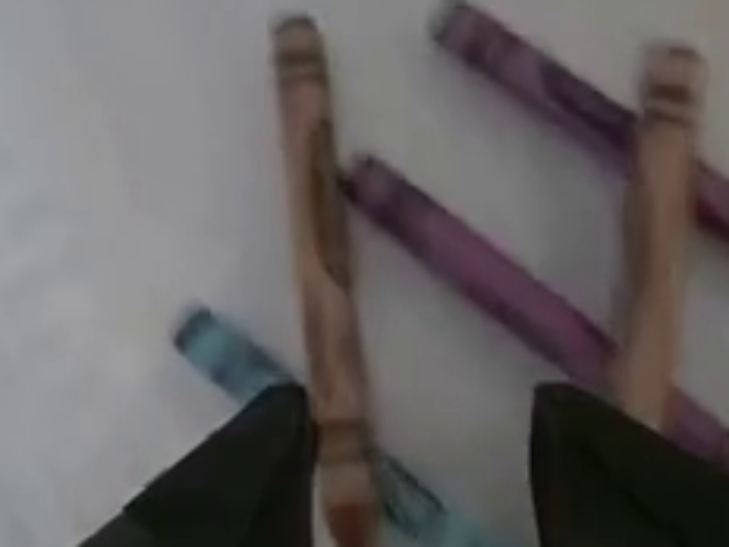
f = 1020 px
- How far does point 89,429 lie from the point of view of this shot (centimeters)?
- 16.7 centimeters.
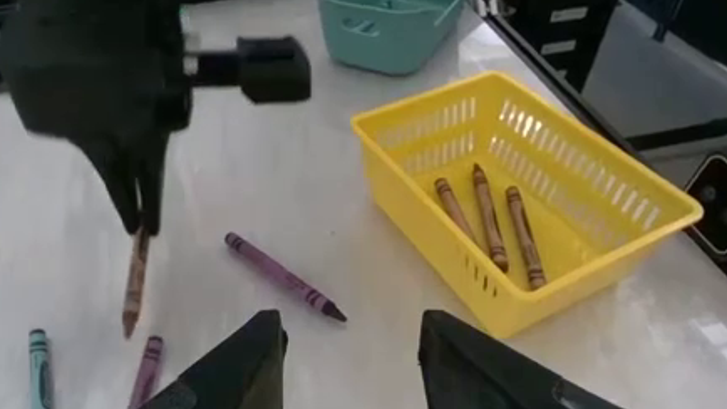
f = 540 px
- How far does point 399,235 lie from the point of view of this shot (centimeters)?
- 33.9 centimeters.
